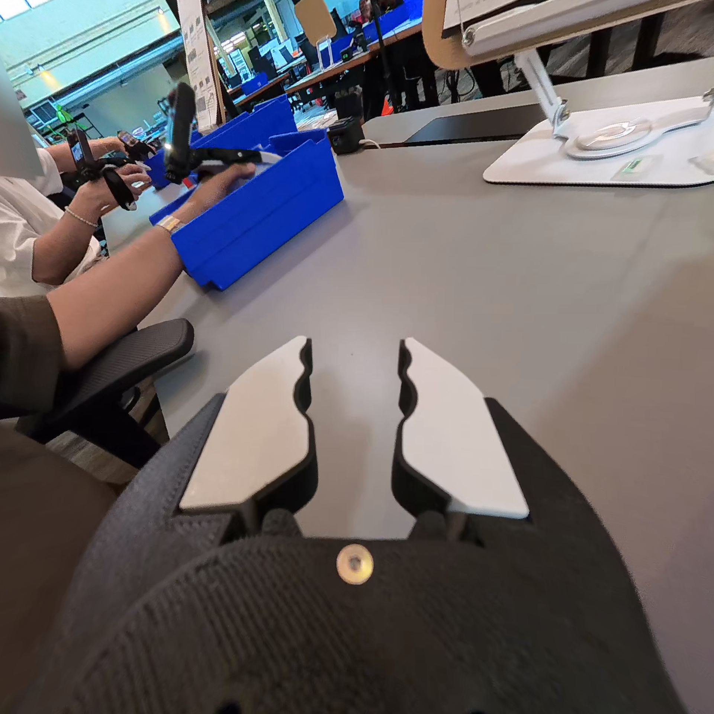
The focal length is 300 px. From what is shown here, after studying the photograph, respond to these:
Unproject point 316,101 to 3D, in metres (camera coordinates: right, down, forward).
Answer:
(-0.623, -3.942, 4.626)

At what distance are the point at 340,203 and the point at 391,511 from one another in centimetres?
49.1

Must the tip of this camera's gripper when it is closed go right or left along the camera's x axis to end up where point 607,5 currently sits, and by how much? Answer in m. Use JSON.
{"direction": "right", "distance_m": 0.174}

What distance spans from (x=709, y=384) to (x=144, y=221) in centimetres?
123.4

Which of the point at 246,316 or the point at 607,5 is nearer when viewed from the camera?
the point at 607,5

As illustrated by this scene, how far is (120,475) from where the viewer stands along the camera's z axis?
134.7 cm

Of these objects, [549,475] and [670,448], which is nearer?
[549,475]

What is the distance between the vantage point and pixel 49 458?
0.288 m

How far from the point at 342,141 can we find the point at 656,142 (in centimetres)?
56.4

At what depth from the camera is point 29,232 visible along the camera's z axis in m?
0.764

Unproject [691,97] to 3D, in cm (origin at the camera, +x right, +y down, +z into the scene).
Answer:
(36.5, -28.2, 32.6)

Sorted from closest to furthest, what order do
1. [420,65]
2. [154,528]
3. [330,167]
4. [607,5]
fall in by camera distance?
[154,528] → [607,5] → [330,167] → [420,65]

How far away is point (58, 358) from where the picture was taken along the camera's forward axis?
0.341 m

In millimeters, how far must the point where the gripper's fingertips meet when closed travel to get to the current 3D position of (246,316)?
288

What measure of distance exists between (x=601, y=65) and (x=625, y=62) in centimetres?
112.8

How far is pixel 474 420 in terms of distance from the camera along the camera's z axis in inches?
3.36

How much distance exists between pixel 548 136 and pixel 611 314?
1.045 ft

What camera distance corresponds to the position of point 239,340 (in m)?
0.361

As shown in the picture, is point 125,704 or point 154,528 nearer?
point 125,704

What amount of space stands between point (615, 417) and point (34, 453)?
46.6 centimetres

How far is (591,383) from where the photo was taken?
7.24 inches

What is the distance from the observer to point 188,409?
1.035ft

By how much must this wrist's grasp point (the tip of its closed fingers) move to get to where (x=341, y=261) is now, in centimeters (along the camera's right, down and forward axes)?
(-2.0, -11.7, 24.4)

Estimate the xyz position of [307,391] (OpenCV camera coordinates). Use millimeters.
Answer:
(-17, 12, 106)

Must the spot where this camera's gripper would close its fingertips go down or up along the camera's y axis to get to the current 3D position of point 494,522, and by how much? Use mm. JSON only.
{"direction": "down", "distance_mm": 41}

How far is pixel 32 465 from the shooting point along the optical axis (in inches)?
10.53

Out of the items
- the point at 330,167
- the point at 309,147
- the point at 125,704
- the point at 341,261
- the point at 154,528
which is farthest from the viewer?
the point at 330,167
